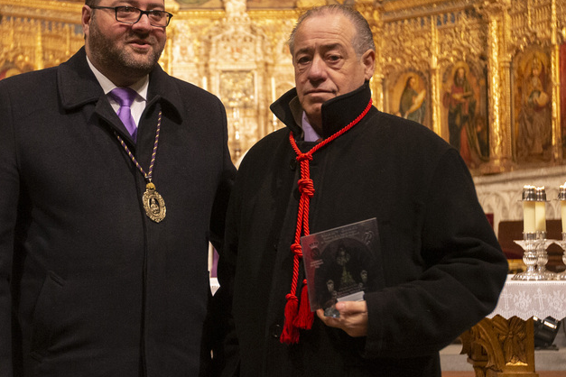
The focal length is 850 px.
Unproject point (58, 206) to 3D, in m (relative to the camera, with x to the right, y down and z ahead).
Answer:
(-0.53, 0.04, 2.00)

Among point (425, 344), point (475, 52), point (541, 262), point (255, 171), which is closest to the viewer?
point (425, 344)

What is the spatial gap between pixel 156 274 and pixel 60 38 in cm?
1240

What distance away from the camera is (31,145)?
6.65 ft

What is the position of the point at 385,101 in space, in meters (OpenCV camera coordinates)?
(1.65, -1.40, 13.89)

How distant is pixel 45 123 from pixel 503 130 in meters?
11.2

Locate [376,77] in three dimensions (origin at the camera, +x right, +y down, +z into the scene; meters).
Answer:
(1.51, -1.80, 13.92)

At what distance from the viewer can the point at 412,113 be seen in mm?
13695

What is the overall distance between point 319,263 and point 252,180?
1.29 ft

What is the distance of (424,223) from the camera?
185 centimetres

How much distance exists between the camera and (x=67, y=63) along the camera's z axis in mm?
2179

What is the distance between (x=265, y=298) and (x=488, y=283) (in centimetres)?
49

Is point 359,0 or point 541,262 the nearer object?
point 541,262

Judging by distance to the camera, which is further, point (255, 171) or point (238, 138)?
point (238, 138)

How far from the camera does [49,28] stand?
13.6 meters

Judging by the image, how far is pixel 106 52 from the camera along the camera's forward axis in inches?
82.5

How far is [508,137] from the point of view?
41.4 feet

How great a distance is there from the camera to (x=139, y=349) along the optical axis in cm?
199

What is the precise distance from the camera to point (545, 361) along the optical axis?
6.89m

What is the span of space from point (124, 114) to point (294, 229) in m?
0.58

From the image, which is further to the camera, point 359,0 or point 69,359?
point 359,0

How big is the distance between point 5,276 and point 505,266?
3.68ft

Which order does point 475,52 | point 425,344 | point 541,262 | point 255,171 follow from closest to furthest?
1. point 425,344
2. point 255,171
3. point 541,262
4. point 475,52
